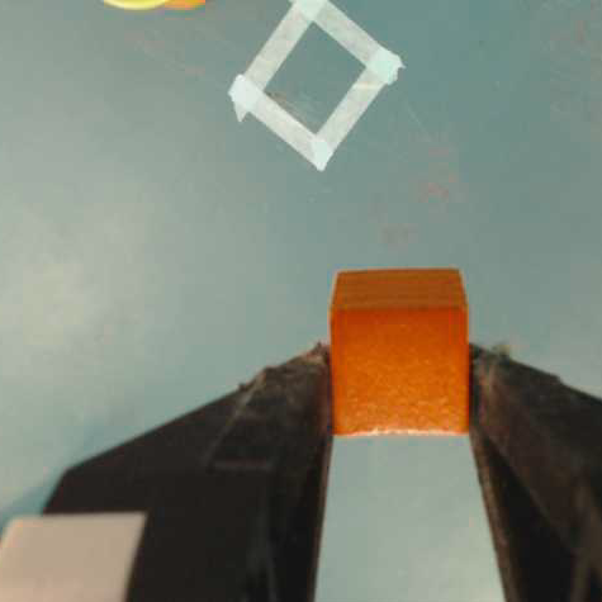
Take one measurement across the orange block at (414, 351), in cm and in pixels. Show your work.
Actual size: about 2.3 cm
Edge pixels: (331, 352), (468, 351)
Size in the image = sqrt((468 - 331)^2 + (352 - 351)^2) = 137 px
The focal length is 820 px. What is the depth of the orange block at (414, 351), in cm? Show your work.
Depth = focal length * actual size / size in the image = 820 * 2.3 / 137 = 13.8 cm
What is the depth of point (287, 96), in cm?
41.3
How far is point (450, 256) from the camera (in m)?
0.431
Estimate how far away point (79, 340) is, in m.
0.471
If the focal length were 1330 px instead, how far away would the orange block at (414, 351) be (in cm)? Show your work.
Depth = focal length * actual size / size in the image = 1330 * 2.3 / 137 = 22.3 cm
